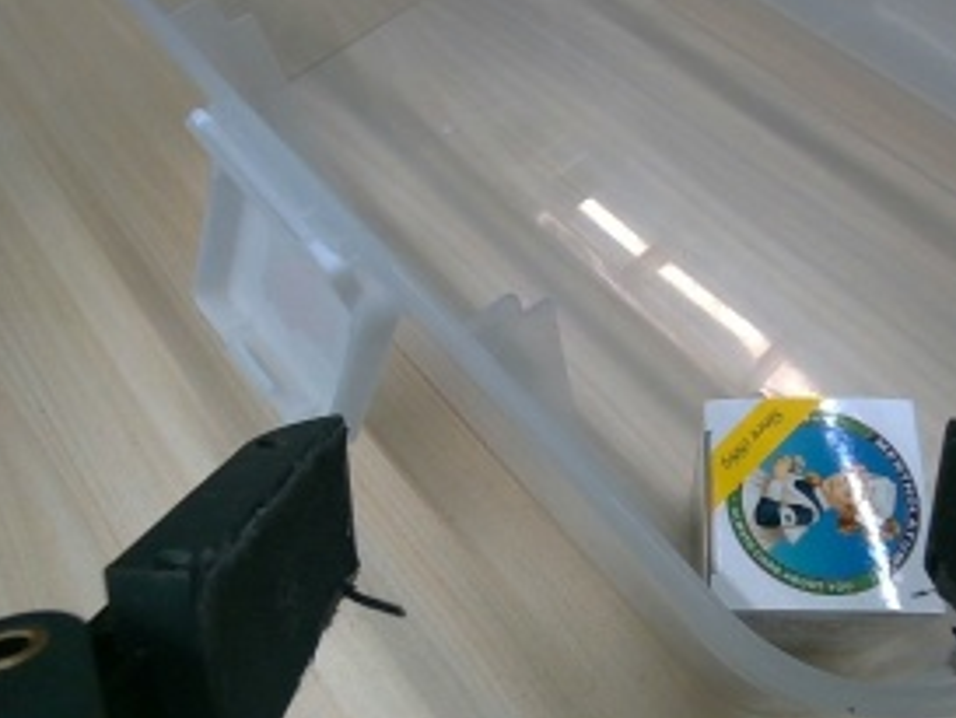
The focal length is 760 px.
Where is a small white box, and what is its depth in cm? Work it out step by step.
Pixel: (817, 506)
Edge pixels: (816, 400), (825, 613)
Size in pixels = √((825 − 816)² + (613 − 400)²) = 213 px
Actual size ≈ 4.4 cm
Distance = focal length × actual size ÷ size in pixels = 760 × 4.4 ÷ 213 = 15.7 cm
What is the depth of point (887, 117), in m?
0.279
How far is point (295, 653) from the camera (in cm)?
7.8
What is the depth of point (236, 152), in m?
0.162
